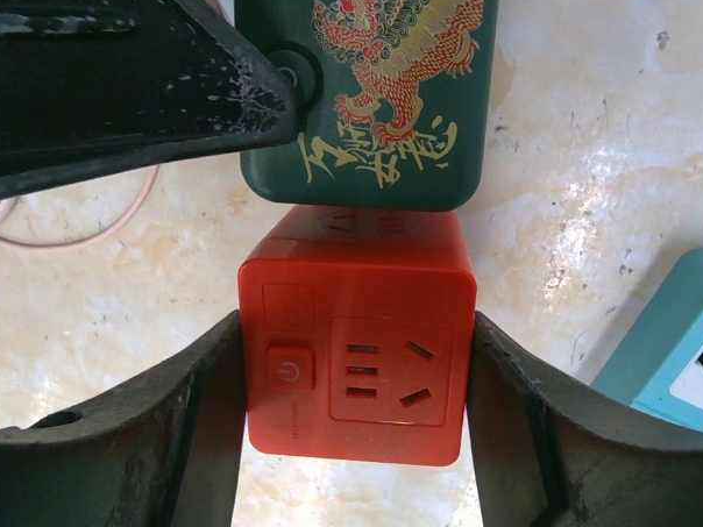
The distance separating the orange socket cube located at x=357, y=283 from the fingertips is 3.1 centimeters.
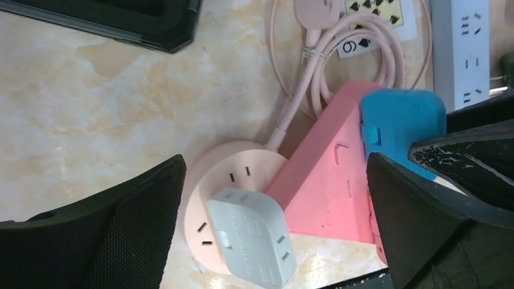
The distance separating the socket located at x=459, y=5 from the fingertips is 23.5 centimeters.
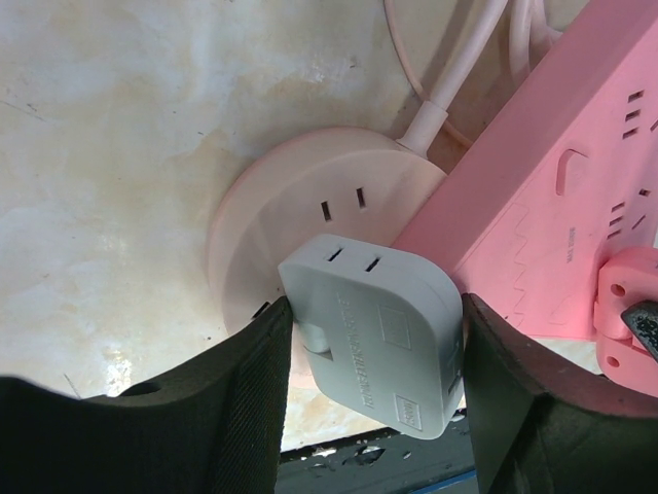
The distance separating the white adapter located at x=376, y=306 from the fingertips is 3.3 centimeters.
